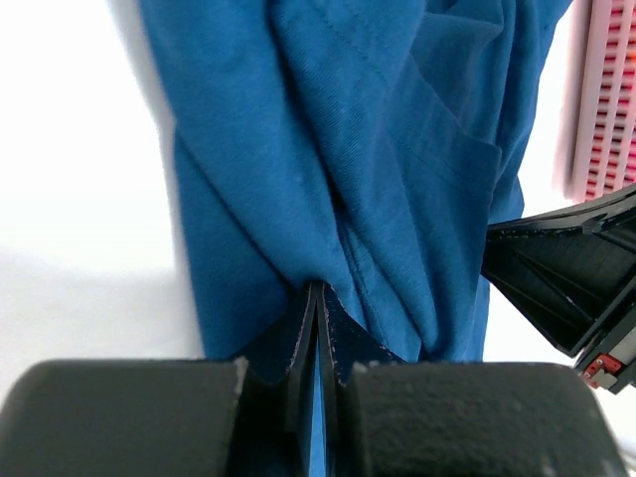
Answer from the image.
> Now find how far the surface at (545, 136) is from the surface at (610, 383). Use cm. Roughly is fine. Answer in JSON.
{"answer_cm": 19}
> Which of the surface at (316, 96) or the surface at (545, 136) is the shorter distance from the camera? Answer in JSON.
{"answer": "surface at (316, 96)"}
> Please report the distance between the lens and the surface at (565, 332). Use cm. Roughly is fine. Answer in JSON.
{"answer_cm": 19}
> Along the viewing direction, how far away is the surface at (379, 277) in cm? Roughly is fine. Answer in JSON.
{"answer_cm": 17}
